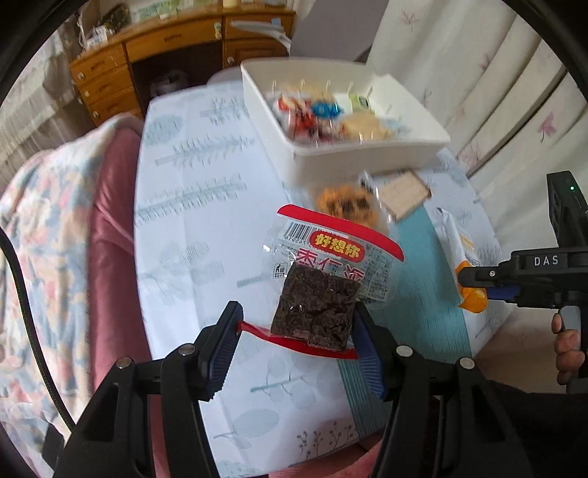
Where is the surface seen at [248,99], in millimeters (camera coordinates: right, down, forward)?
(-71, -240, 299)

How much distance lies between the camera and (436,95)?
1.244 ft

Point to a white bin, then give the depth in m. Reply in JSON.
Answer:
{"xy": [368, 147], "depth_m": 0.243}

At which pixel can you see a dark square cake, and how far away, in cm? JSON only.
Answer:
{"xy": [316, 305], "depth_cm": 10.3}

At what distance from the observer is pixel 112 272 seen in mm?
372

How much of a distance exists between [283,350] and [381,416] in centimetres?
15.6

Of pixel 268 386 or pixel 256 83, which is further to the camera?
pixel 256 83

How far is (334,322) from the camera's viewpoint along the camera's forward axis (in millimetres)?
103

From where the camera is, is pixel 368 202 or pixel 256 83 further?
pixel 256 83

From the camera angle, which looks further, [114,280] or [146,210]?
[114,280]

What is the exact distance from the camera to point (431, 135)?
0.33 m

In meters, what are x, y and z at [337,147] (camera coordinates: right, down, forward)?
(0.048, -0.111, 0.225)

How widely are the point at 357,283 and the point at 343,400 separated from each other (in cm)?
18.9

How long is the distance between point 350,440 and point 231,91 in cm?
60.3

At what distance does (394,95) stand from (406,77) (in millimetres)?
201

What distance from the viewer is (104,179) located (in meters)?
0.39

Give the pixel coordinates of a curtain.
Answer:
[478,81]

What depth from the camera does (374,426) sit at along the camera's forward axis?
20.4 centimetres

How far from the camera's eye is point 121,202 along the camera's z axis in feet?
1.42

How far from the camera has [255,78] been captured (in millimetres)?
312

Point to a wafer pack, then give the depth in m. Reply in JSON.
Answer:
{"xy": [404, 193], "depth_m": 0.303}
